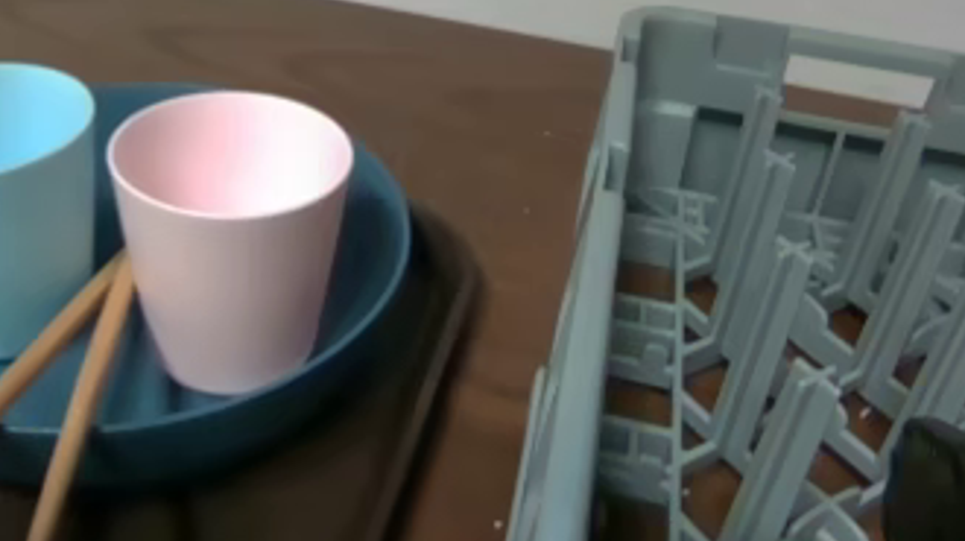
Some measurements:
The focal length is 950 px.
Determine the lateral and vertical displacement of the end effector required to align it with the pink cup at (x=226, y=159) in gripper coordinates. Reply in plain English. In the end effector's frame, pointing the fingers straight at the pink cup at (x=226, y=159) calls for a shift of 6.2 centimeters left and 6.4 centimeters down.
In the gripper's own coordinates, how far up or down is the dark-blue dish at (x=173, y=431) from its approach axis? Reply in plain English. The up/down move of the end effector in its own frame that lines it up with the dark-blue dish at (x=173, y=431) is 10.8 centimeters down.
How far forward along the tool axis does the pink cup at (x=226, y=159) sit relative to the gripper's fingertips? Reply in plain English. Ignoring sideways offset, the pink cup at (x=226, y=159) is ahead of the fingertips along the tool axis by 22.4 centimeters.
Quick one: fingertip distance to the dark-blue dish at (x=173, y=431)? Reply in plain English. Straight-line range from the fingertips to the dark-blue dish at (x=173, y=431): 18.7 centimeters.
